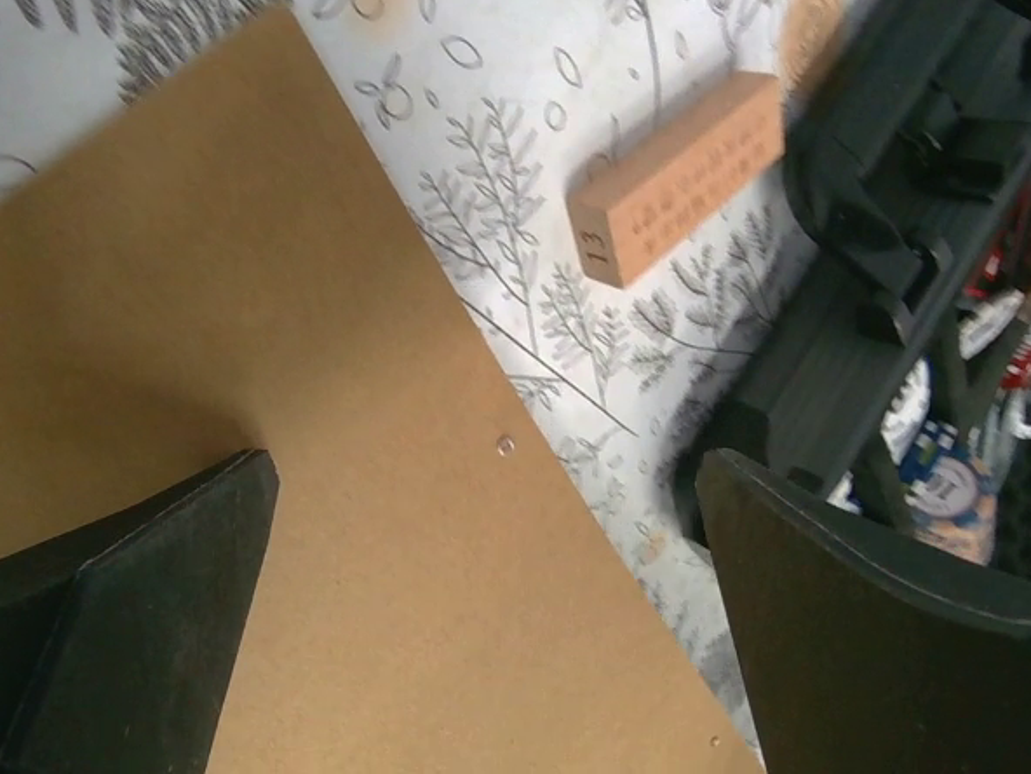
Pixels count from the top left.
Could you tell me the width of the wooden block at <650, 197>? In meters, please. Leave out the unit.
0.027
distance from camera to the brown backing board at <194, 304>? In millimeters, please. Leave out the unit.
133
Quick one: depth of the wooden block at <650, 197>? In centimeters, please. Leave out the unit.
19.0
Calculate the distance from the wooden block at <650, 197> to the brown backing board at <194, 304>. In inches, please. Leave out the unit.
4.5
